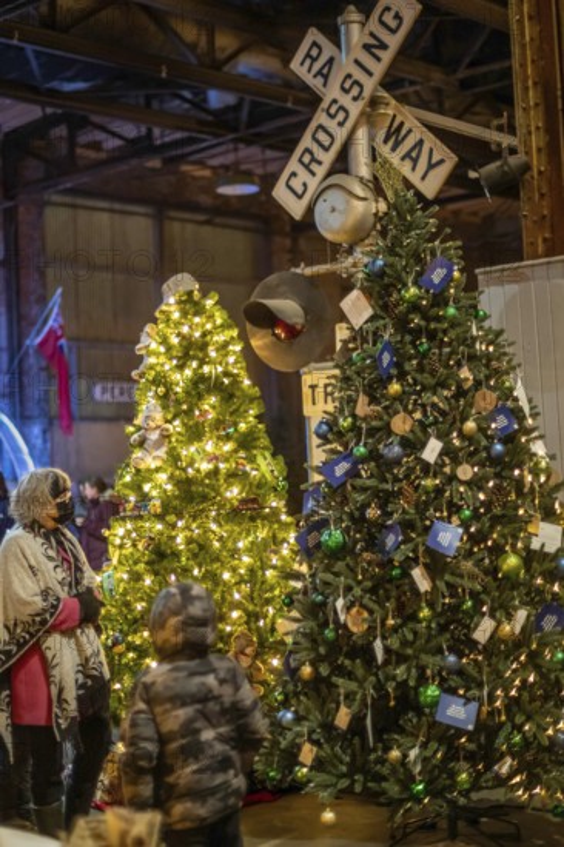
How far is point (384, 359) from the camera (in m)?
5.85
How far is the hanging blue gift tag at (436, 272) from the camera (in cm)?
585.5
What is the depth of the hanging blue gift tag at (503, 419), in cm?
582.4
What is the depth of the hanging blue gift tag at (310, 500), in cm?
618.0
